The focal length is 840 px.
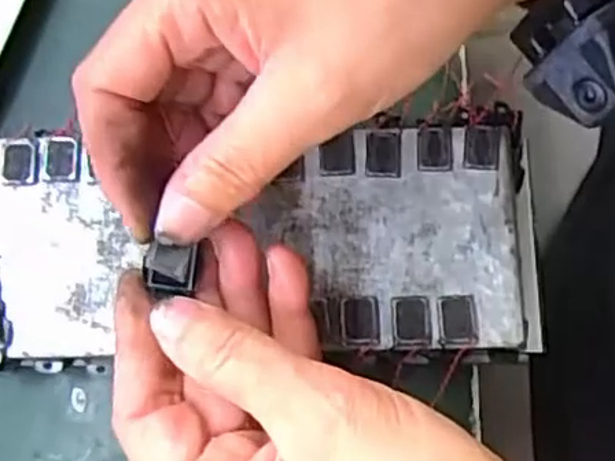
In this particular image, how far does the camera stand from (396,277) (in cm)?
29.7

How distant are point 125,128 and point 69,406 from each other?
0.132 m

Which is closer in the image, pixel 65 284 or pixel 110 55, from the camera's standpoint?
pixel 110 55

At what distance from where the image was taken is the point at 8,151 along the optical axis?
0.310 meters

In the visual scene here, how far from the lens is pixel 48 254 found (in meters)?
0.303

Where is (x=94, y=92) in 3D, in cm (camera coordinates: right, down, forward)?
(-5.7, -3.7, 22.8)

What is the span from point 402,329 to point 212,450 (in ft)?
0.293

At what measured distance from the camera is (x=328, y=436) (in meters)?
0.212

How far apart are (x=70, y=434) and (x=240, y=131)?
15.0cm

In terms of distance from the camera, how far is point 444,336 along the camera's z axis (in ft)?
0.948

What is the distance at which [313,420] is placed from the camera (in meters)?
0.215

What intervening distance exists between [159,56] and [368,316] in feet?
0.384

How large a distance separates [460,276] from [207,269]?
0.303 ft

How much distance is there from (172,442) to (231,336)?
3.2cm

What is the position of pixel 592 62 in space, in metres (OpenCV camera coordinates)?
(0.086, -0.051, 0.254)

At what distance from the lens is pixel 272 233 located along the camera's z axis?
0.303 meters

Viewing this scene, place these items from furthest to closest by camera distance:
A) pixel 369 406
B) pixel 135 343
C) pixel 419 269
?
pixel 419 269 → pixel 135 343 → pixel 369 406

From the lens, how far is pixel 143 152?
237mm

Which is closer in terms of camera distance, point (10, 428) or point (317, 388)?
point (317, 388)

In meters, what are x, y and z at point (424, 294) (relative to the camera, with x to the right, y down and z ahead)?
(0.041, 0.022, 0.295)

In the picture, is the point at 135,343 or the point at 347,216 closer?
the point at 135,343

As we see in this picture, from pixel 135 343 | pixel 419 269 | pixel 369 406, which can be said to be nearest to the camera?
pixel 369 406

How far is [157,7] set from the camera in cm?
22.3
